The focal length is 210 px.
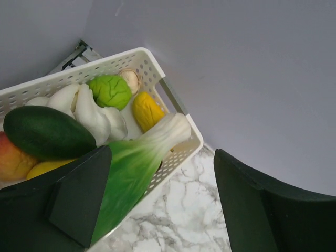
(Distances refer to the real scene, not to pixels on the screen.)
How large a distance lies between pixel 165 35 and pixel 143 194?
24.4 cm

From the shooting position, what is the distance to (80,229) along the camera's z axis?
102 millimetres

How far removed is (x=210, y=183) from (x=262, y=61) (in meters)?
0.29

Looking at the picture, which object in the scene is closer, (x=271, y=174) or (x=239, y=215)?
(x=239, y=215)

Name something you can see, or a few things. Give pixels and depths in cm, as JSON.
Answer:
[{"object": "green-and-white bok choy", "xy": [136, 157], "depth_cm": 25.5}, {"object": "yellow corn", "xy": [147, 110], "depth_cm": 37.7}, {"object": "white lattice basket", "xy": [174, 102], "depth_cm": 37.9}, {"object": "green cabbage", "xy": [109, 91], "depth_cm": 32.1}]

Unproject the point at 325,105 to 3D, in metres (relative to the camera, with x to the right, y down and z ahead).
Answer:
(0.230, -0.034, 0.298)

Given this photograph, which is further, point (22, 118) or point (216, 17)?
point (216, 17)

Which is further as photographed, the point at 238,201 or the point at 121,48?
the point at 121,48

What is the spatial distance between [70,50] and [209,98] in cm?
27.7

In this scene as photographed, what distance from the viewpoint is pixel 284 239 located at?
0.202 feet

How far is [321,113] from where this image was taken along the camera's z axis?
311mm

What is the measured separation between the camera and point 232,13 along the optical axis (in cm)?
25.9

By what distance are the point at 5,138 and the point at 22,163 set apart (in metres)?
0.03

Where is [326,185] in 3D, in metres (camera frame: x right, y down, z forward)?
(0.336, 0.122, 0.436)

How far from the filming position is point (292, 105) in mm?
324

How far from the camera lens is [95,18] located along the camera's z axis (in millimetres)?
355

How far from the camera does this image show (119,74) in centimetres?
37.7

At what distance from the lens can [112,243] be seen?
0.33 metres
